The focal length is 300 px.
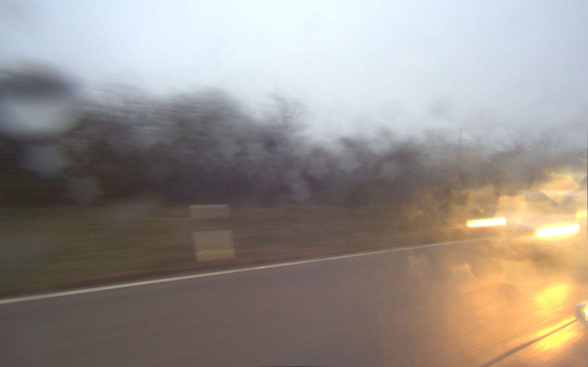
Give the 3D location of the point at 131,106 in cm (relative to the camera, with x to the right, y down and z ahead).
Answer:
(-542, -251, 991)

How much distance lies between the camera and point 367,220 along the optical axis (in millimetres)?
11054

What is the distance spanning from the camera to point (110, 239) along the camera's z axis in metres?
6.92

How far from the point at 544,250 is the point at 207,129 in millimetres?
10009

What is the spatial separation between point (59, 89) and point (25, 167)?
2389 mm

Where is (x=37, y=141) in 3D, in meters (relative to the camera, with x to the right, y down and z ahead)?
(-6.81, -1.11, 7.93)

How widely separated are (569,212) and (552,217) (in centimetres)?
37

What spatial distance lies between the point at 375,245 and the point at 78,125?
912cm

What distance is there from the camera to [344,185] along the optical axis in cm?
1251

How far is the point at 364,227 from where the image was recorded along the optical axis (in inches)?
414

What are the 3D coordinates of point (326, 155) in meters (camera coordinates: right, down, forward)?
(1.26, -1.21, 12.65)

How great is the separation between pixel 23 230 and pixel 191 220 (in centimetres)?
348

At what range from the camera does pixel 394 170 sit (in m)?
14.8

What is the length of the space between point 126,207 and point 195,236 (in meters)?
2.06

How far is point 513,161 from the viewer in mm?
20329

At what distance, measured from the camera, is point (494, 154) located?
67.8 feet

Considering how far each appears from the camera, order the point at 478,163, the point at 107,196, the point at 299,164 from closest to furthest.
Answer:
the point at 107,196
the point at 299,164
the point at 478,163

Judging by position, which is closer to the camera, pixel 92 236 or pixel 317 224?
pixel 92 236

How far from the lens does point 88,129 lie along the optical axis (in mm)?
8919

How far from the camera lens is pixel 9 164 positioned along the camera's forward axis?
7.54 m

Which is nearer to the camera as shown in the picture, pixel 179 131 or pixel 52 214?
pixel 52 214

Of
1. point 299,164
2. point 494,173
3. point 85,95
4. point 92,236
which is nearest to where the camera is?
point 92,236

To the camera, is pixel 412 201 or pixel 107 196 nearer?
pixel 107 196
